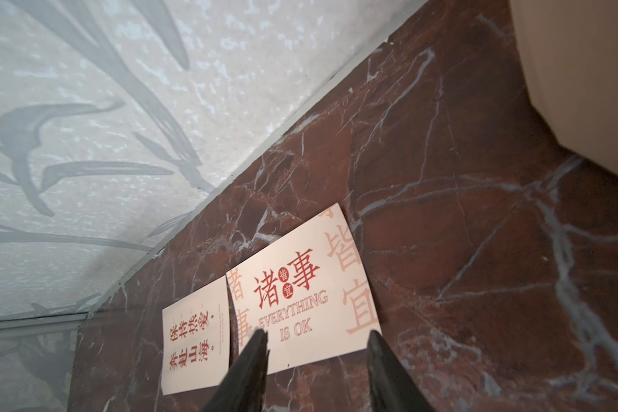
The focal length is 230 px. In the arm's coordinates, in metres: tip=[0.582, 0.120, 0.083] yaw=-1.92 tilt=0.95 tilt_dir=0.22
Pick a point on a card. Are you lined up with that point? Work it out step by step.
Card: at (299, 288)
Spot straight below the gripper: (379, 320)
Offset right in the image ~ -0.069 m
Offset up in the image ~ 0.016 m
Image right, in the arm's axes = (cos(yaw), sin(yaw)) = (cos(-1.92), sin(-1.92)) = (-0.342, -0.940)
Image up, in the arm's axes = (-sin(yaw), cos(yaw)) = (0.940, -0.342)
Move = offset right * image right + offset up * image up = -0.069 * (-0.342, -0.940) + 0.016 * (0.940, -0.342) = (0.039, 0.059) m
Goal = tip + move = (0.582, 0.120) + (0.039, 0.059) = (0.621, 0.179) m
Distance to move = sqrt(0.039**2 + 0.059**2) = 0.071 m
Lined up (within 0.02 m)? 0.071 >= 0.02, so no
